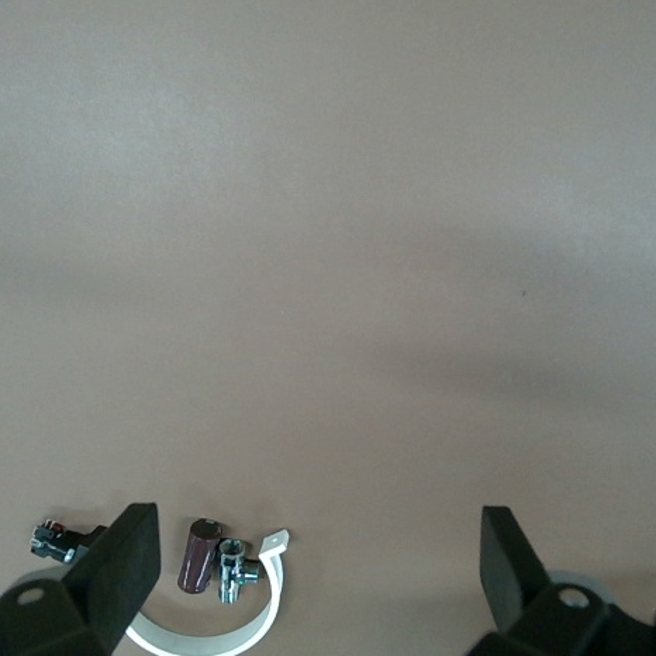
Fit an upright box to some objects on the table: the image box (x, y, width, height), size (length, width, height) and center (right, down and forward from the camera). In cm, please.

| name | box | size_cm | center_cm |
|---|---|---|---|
| silver metal fitting | [218, 538, 44, 66] | [6.0, 3.7, 1.9] | [-8.2, 22.7, 51.4] |

